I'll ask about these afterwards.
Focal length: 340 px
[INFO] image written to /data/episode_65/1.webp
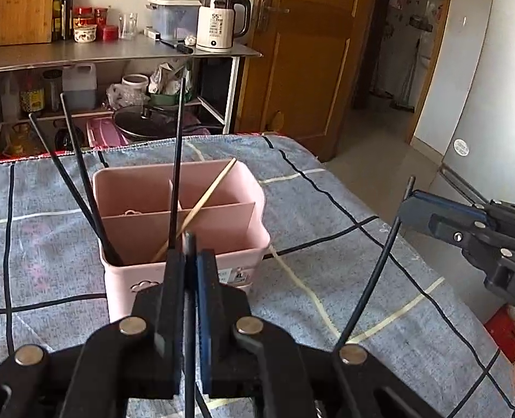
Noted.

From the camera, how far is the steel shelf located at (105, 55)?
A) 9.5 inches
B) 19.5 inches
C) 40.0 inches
C) 40.0 inches
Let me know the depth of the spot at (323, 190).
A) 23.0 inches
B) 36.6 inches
A) 23.0 inches
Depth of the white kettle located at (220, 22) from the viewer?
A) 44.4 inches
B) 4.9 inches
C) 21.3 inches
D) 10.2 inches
A) 44.4 inches
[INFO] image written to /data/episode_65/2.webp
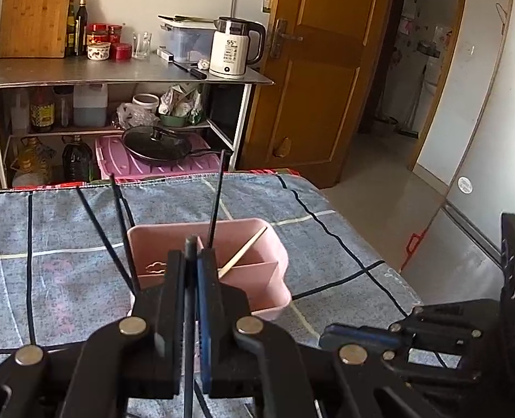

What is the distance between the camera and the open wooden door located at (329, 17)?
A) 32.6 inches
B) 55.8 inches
B) 55.8 inches
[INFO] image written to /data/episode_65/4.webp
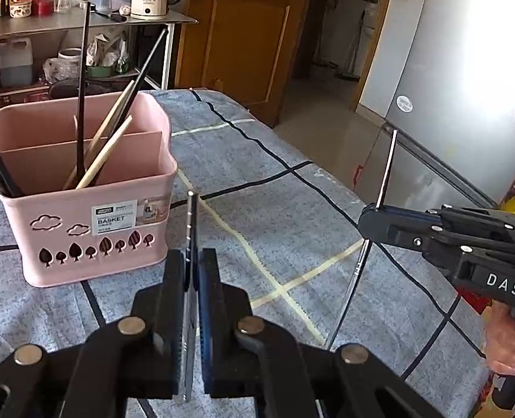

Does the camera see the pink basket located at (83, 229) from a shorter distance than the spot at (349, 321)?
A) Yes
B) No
A) Yes
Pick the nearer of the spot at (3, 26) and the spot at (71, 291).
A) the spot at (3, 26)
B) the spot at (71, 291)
B) the spot at (71, 291)
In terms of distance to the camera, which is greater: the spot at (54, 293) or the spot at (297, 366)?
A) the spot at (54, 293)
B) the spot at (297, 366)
A) the spot at (54, 293)
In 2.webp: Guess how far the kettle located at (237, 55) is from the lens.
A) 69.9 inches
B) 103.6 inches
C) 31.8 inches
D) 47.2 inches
D) 47.2 inches
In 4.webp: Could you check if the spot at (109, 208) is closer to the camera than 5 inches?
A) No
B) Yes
A) No
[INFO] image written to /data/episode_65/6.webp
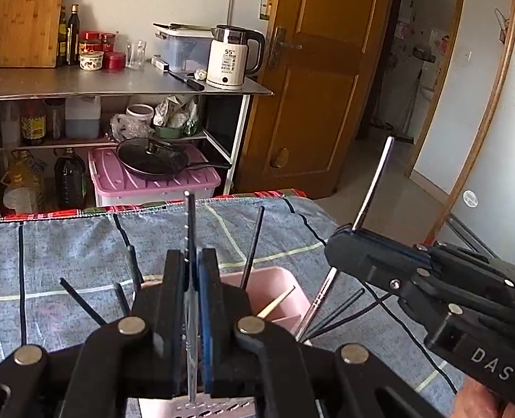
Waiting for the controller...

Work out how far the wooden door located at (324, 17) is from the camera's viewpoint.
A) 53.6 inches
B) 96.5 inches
A) 53.6 inches
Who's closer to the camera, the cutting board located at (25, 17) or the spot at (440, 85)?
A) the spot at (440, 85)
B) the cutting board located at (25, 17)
B) the cutting board located at (25, 17)
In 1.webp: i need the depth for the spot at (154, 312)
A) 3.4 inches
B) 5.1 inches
A) 3.4 inches
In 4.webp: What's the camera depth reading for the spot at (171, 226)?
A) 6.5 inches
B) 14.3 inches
B) 14.3 inches
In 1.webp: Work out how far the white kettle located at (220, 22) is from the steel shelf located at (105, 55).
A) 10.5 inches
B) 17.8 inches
B) 17.8 inches
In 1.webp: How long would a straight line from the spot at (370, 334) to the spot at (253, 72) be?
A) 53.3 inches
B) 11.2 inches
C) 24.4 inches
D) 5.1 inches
A) 53.3 inches
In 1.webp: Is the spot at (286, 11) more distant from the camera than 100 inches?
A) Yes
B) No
B) No
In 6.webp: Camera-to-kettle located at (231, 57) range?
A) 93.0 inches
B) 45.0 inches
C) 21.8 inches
B) 45.0 inches
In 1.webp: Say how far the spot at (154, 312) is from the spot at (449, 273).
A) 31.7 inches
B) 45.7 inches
B) 45.7 inches
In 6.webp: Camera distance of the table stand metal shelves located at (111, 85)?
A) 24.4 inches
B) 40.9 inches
B) 40.9 inches
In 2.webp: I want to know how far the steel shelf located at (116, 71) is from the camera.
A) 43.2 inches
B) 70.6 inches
A) 43.2 inches
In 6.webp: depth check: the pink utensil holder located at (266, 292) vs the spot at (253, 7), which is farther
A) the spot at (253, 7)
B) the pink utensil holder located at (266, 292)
A) the spot at (253, 7)
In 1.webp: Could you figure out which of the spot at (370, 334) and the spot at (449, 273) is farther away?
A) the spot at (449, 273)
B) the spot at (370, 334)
A) the spot at (449, 273)
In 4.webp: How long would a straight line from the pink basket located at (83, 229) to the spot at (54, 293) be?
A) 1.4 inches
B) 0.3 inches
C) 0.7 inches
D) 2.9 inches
D) 2.9 inches
